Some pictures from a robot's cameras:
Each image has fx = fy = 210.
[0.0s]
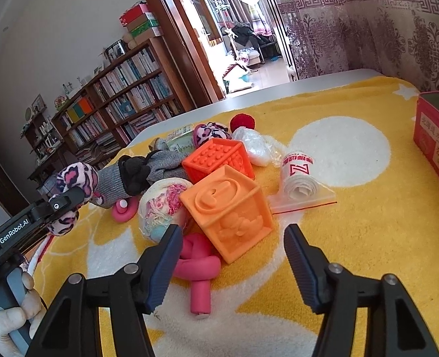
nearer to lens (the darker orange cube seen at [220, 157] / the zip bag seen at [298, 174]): zip bag
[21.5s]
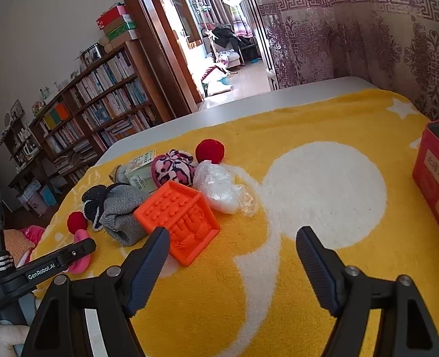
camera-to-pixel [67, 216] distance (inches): 13.8
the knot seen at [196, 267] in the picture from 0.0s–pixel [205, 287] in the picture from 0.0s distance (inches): 0.7
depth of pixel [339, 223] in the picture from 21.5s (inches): 6.0
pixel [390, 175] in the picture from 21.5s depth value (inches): 6.3
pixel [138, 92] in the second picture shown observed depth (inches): 55.5
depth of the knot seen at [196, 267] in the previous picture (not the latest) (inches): 5.6
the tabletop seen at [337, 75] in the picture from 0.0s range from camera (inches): 16.6
